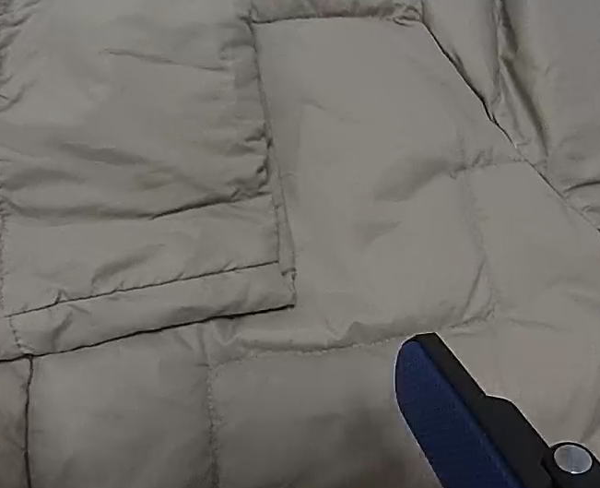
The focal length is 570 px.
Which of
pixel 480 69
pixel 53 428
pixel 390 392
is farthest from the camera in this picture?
pixel 480 69

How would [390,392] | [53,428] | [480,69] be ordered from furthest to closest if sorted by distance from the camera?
[480,69] → [390,392] → [53,428]

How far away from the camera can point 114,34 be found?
0.17 metres

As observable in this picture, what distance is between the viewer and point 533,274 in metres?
0.20

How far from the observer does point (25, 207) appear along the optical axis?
171mm

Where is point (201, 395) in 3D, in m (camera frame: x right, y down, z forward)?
(-0.029, 0.047, 0.170)

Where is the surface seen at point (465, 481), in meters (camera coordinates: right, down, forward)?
(0.030, 0.040, 0.089)

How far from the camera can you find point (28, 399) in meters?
0.16

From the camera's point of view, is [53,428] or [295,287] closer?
[53,428]

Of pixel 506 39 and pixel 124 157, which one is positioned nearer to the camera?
pixel 124 157

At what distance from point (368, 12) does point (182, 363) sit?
15.3 cm

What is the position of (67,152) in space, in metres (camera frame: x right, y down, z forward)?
(-0.075, -0.029, 0.172)

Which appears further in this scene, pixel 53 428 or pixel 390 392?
pixel 390 392

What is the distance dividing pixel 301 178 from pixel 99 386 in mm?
96

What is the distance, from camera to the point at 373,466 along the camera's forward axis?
6.67 inches

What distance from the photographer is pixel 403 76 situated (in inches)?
8.34

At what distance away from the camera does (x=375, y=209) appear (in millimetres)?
197

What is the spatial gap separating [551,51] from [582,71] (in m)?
0.02

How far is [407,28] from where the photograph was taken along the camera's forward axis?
0.22 m

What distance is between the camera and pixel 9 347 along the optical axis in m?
0.16

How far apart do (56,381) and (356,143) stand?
130 millimetres

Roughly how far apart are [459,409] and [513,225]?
125mm
